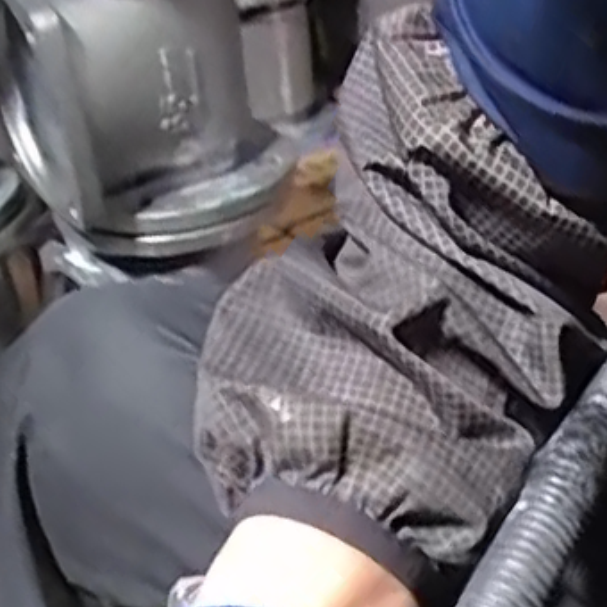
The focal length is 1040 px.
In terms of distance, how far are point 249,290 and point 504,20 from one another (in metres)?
0.11

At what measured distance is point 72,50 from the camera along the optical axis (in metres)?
0.63

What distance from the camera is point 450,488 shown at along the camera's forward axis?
287mm

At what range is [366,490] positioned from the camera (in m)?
0.29

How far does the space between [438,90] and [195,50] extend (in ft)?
1.36

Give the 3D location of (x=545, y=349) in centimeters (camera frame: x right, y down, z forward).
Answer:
(7.5, 1.4, 31.9)

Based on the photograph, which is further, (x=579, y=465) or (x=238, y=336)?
(x=238, y=336)

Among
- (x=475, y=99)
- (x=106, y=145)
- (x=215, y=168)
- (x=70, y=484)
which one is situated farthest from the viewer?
(x=215, y=168)

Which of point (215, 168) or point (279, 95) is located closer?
point (215, 168)

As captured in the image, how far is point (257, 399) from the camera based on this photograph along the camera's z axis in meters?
0.29

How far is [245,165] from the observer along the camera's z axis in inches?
29.88

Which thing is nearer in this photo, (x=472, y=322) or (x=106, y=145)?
(x=472, y=322)

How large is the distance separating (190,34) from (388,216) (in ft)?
1.28

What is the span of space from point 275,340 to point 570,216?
0.318 feet

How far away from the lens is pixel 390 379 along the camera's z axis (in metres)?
0.31

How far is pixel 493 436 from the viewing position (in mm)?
312

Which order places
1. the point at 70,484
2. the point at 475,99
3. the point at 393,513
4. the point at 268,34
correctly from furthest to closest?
the point at 268,34 > the point at 70,484 > the point at 475,99 > the point at 393,513

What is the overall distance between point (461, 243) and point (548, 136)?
0.04 metres

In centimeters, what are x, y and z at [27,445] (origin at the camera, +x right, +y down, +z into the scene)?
(-9.8, 5.1, 36.9)

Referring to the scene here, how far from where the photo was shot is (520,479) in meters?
0.30

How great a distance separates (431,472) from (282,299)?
78mm

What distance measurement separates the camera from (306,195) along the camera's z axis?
3.707 ft

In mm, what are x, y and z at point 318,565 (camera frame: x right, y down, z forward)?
(4, 71, 275)
